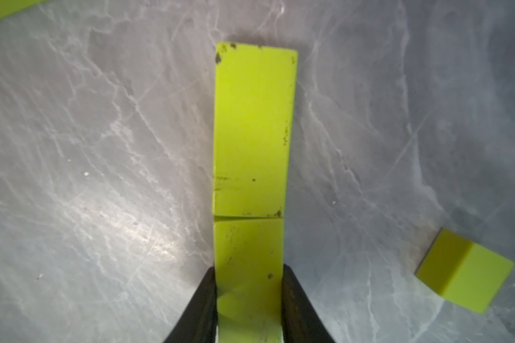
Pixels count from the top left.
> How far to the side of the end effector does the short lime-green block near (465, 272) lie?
Taken left-right from the claw, the short lime-green block near (465, 272) is located 0.106 m to the right.
